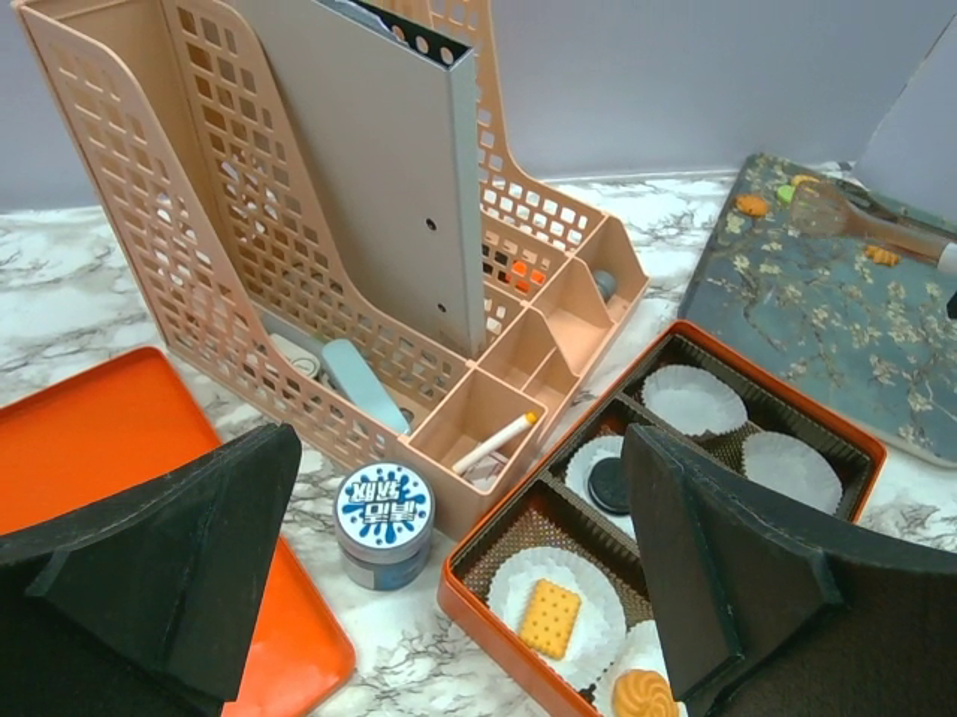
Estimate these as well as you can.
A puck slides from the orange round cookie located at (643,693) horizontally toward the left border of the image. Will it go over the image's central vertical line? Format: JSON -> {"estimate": "yes"}
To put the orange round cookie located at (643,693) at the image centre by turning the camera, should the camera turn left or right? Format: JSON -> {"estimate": "right"}
